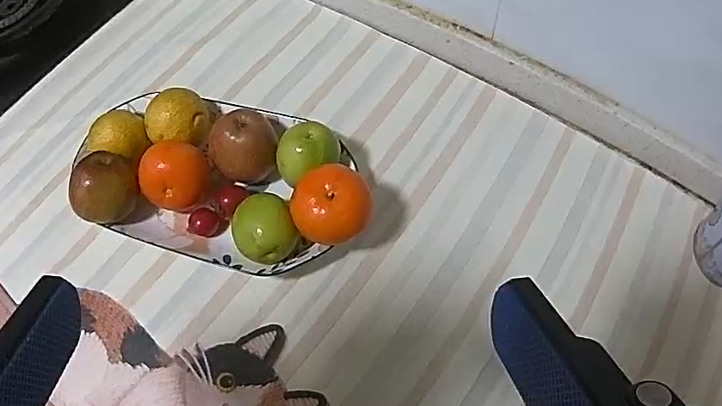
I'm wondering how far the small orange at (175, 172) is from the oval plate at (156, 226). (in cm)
distance from the oval plate at (156, 226) to the small orange at (175, 172) is roughly 6.4cm
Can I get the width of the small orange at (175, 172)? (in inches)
The width across the small orange at (175, 172) works out to 2.5in.
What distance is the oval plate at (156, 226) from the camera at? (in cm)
Relative to the camera, the oval plate at (156, 226) sits at a depth of 47.4cm.
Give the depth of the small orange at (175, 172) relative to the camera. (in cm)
The camera is separated from the small orange at (175, 172) by 44.7cm.
